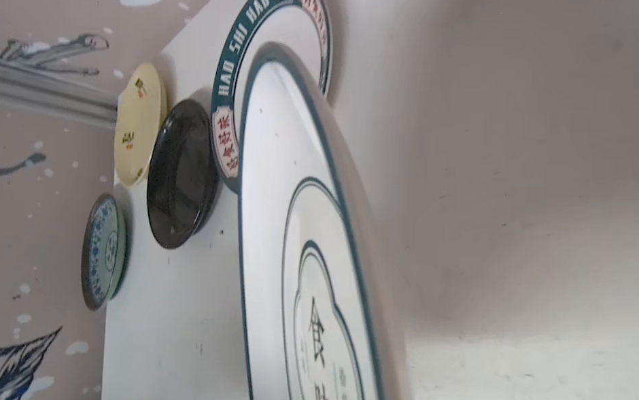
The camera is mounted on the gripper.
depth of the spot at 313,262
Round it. 16 cm, roughly.
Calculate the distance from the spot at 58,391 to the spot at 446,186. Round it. Best guess: 68 cm.
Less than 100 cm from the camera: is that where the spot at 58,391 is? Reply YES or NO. YES
